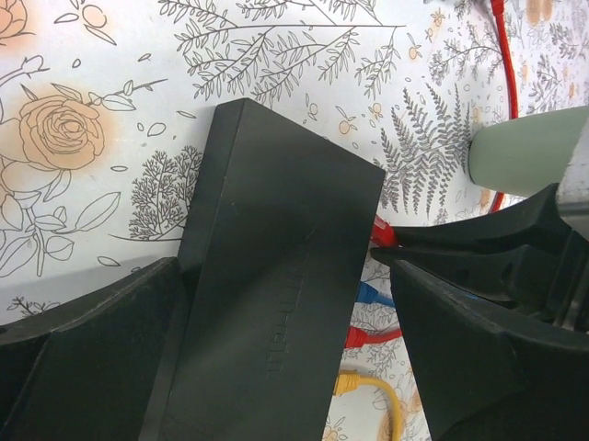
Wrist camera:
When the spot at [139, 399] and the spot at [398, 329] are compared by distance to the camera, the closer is the spot at [139, 399].
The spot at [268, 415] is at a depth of 6.8 inches.
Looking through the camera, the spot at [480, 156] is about 12.1 inches away.
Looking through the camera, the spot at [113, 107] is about 5.4 inches away.
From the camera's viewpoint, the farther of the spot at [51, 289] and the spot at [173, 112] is the spot at [173, 112].
